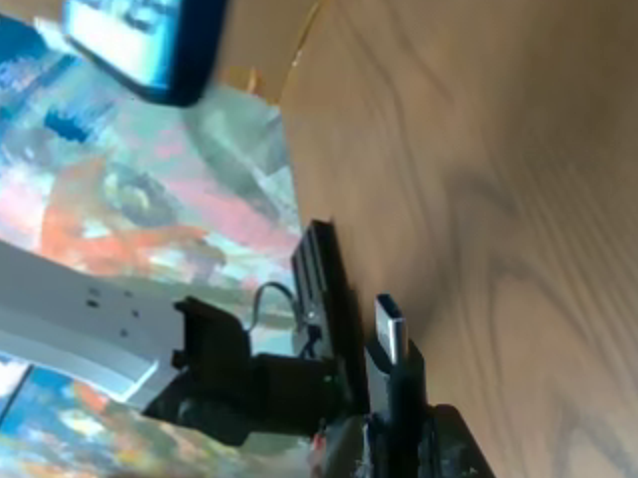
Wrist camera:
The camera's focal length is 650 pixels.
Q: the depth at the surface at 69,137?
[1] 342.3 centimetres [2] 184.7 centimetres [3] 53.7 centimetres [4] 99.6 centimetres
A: [4]
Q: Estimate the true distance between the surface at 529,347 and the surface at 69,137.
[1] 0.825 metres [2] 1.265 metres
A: [1]
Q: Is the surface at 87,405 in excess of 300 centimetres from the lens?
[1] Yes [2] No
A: [2]
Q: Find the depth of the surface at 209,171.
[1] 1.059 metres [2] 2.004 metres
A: [1]
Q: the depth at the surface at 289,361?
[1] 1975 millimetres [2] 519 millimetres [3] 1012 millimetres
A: [2]
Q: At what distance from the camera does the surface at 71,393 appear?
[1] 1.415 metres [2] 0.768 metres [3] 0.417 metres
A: [1]
